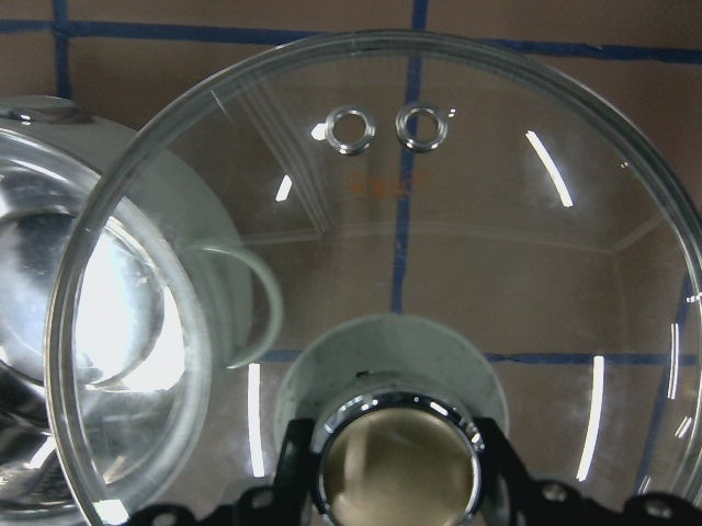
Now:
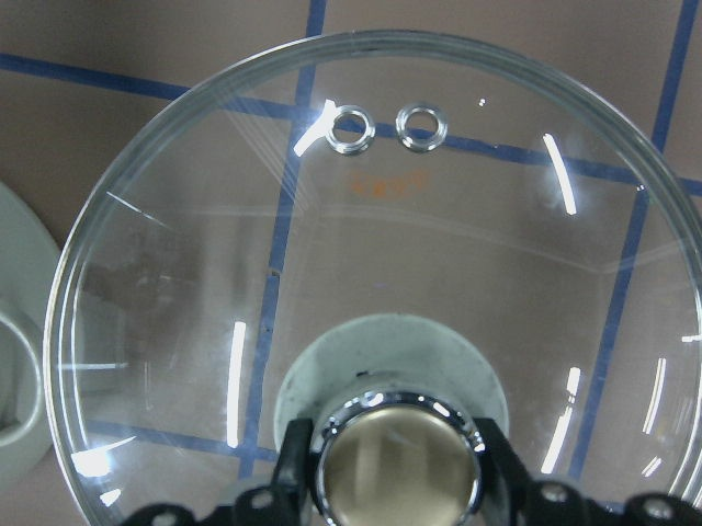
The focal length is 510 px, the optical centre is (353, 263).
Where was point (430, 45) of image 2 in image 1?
moved
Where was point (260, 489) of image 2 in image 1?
on the gripper
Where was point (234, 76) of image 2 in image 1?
moved
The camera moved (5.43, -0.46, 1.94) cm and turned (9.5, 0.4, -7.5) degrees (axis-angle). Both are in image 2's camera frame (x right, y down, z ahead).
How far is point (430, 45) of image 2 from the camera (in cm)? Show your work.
Match in image 1: it moved, so can't triangulate
Depth ≈ 17.4 cm
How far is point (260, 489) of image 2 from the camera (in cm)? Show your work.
Match in image 1: it moves with the camera, so can't triangulate
Depth ≈ 11.3 cm
